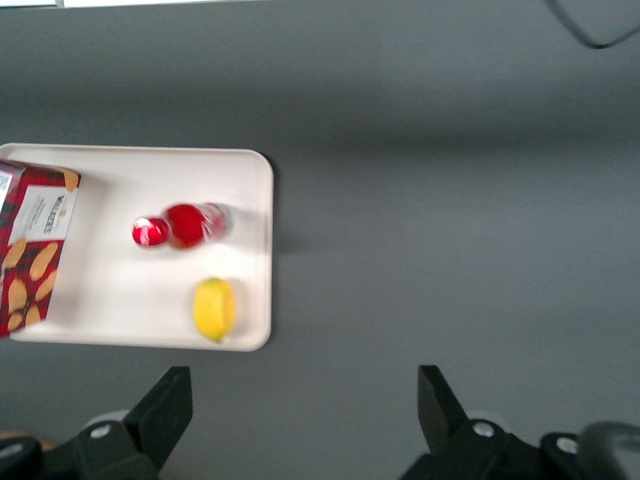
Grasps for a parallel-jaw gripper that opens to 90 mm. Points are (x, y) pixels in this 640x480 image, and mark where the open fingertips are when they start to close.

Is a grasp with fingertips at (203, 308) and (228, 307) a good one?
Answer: No

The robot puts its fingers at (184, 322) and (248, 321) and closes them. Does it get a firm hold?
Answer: Yes

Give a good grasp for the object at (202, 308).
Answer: [[191, 307], [240, 308]]

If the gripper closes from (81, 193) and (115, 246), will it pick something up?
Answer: No

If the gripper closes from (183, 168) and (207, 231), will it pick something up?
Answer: No

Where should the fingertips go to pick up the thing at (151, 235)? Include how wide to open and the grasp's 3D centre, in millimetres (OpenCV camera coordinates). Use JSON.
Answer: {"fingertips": [[145, 200], [188, 252]], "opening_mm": 68, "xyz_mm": [-159, -14, 389]}

